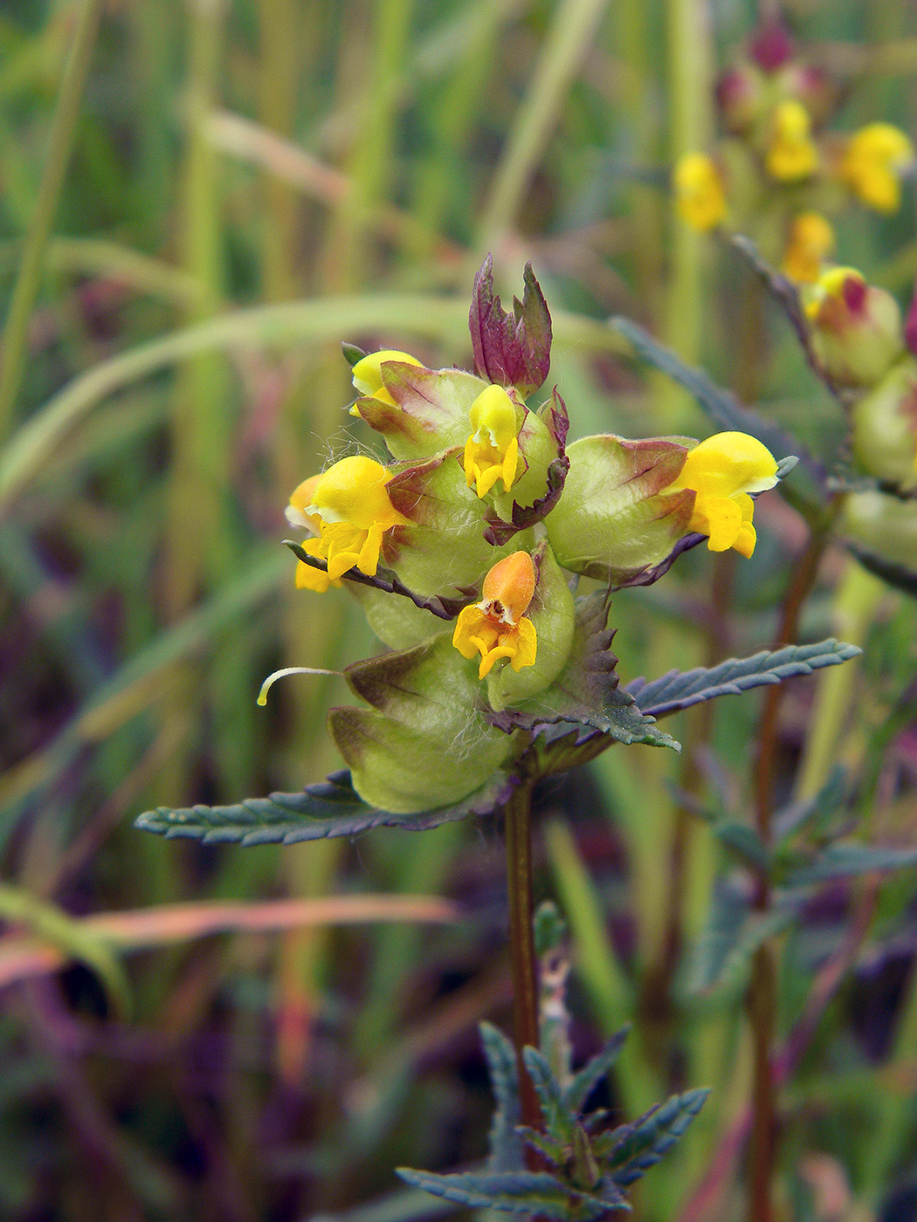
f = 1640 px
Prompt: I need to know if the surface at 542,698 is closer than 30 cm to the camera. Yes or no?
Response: yes

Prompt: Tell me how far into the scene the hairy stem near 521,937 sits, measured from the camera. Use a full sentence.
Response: The camera is separated from the hairy stem near 521,937 by 11.8 cm.

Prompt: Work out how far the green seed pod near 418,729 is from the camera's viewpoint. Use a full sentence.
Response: The green seed pod near 418,729 lies at roughly 11.6 cm from the camera.

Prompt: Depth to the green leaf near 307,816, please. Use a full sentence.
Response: In this image, the depth of the green leaf near 307,816 is roughly 11.8 cm.

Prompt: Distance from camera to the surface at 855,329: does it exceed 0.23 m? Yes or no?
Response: no

